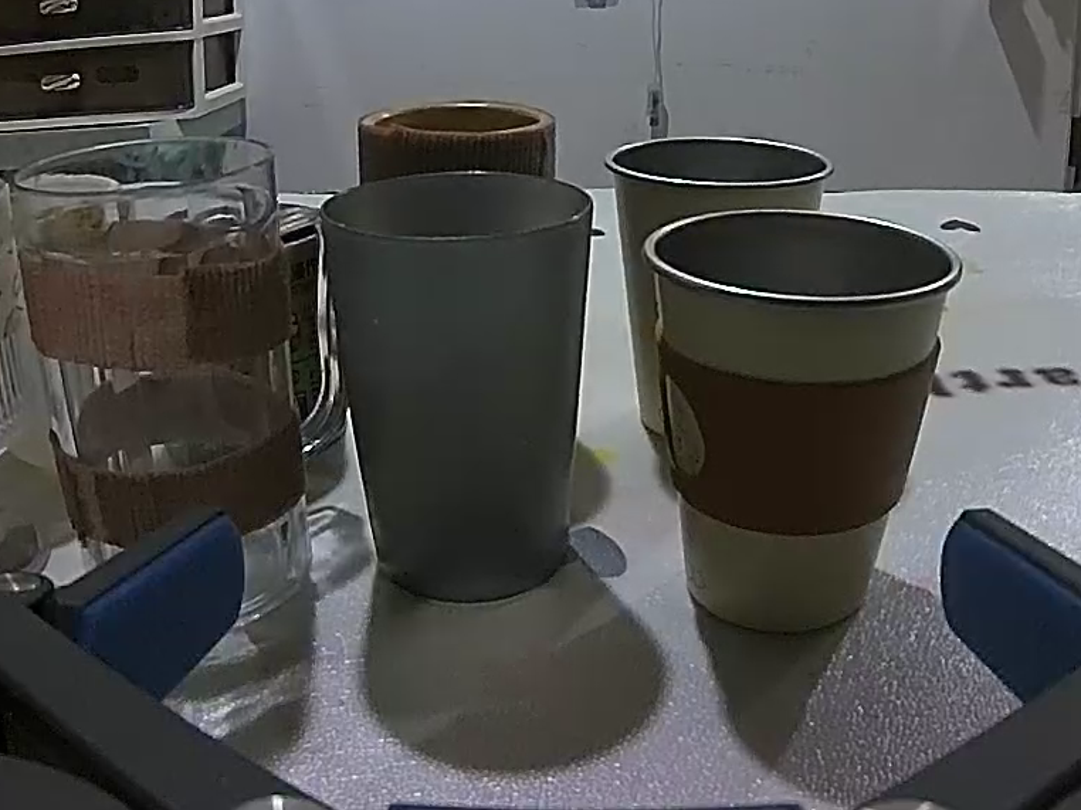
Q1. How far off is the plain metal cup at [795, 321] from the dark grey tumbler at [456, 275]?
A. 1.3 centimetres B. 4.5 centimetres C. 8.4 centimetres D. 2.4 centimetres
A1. C.

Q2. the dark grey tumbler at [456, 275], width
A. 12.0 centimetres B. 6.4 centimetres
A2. B.

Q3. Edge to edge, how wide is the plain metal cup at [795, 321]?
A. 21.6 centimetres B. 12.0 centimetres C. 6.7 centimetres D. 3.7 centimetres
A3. C.

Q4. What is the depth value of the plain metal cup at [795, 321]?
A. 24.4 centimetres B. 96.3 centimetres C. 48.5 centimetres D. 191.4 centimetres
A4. A.

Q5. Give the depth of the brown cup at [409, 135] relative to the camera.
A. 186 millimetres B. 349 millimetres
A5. B.

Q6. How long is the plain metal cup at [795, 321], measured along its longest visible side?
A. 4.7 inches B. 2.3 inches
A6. A.

